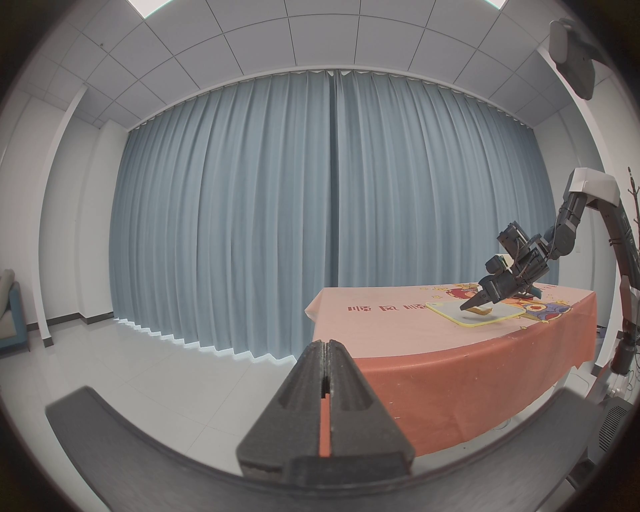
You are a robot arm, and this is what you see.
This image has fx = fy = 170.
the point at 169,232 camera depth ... 4 feet.
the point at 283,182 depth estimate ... 4 feet.
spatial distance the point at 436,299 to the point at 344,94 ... 6 feet.
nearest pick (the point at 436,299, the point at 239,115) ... The point at 436,299.
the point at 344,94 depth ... 4 feet.
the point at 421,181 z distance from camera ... 4 feet.
